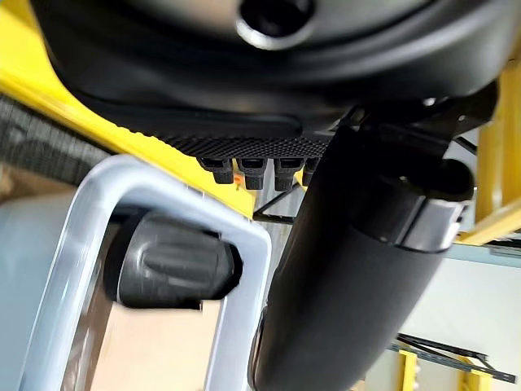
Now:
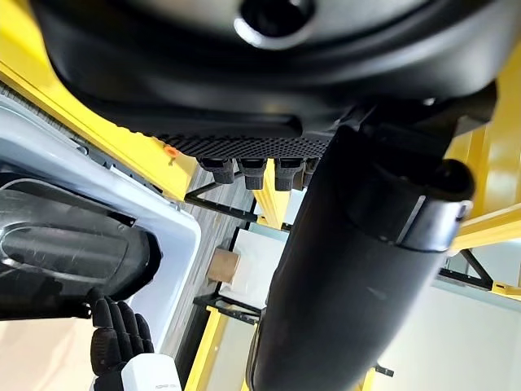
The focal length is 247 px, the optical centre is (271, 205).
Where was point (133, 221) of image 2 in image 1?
[219, 235]
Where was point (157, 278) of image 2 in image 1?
[242, 282]
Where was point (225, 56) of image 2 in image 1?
on the gripper
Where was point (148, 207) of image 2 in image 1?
[228, 222]
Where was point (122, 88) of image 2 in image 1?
on the gripper
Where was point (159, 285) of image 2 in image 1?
[245, 288]
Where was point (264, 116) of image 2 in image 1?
on the gripper
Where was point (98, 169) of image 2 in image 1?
[193, 198]
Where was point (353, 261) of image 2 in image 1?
on the gripper
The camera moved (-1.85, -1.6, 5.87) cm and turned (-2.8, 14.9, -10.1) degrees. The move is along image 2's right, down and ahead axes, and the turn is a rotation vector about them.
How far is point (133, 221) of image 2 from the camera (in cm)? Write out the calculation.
Match in image 1: (219, 235)
Lens distortion: small
Without the rotation = (219, 235) rotated by (2.8, -14.9, 10.1) degrees = (143, 209)
Shift in y = 209 - 221 = -12 px
Pixels from centre = 209 - 205 = 4 px
Depth = (focal length * move down - pixels from centre * move ahead) / shift = (247 * (-1.6) - 4 * 5.87) / (-12) = (-395.2 - 23.48) / (-12) = -418.68 / (-12) = 34.9 cm
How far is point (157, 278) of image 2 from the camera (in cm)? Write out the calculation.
Match in image 1: (242, 282)
Lens distortion: small
Without the rotation = (242, 282) rotated by (2.8, -14.9, 10.1) degrees = (161, 262)
Shift in y = 262 - 278 = -16 px
Pixels from centre = 262 - 205 = 57 px
Depth = (focal length * move down - pixels from centre * move ahead) / shift = (247 * (-1.6) - 57 * 5.87) / (-16) = (-395.2 - 334.59) / (-16) = -729.79 / (-16) = 45.6 cm
